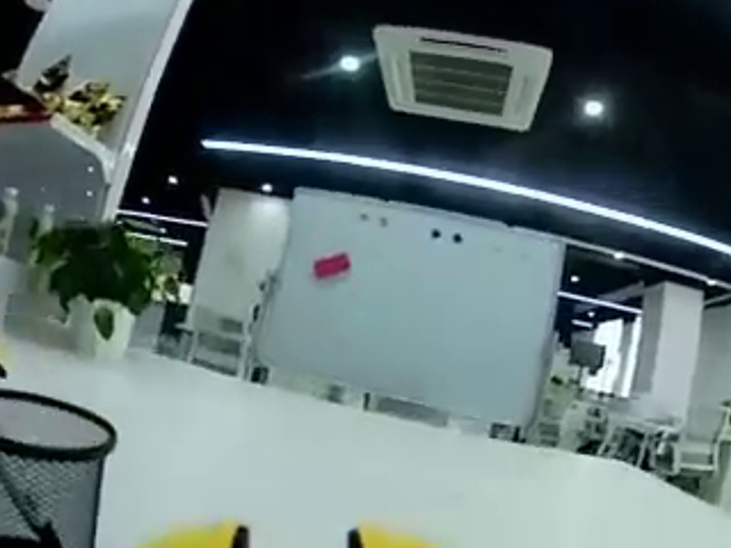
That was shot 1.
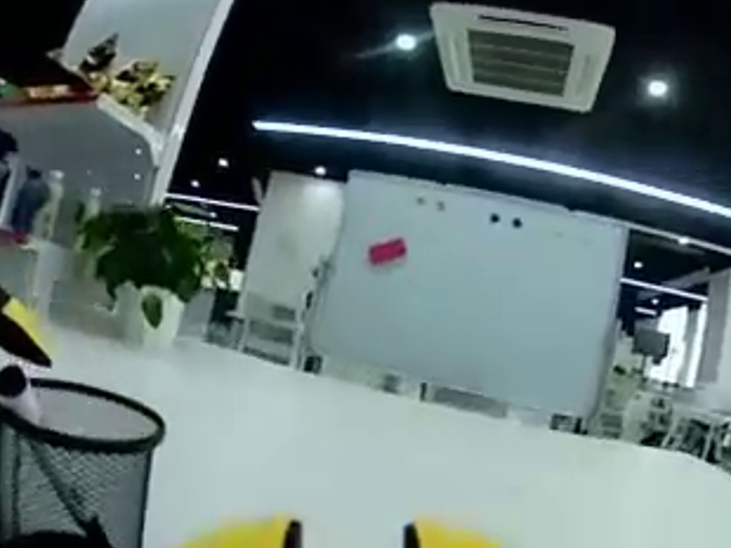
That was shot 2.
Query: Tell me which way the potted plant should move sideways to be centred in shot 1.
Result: Right.
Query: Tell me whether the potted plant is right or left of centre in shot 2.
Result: Left.
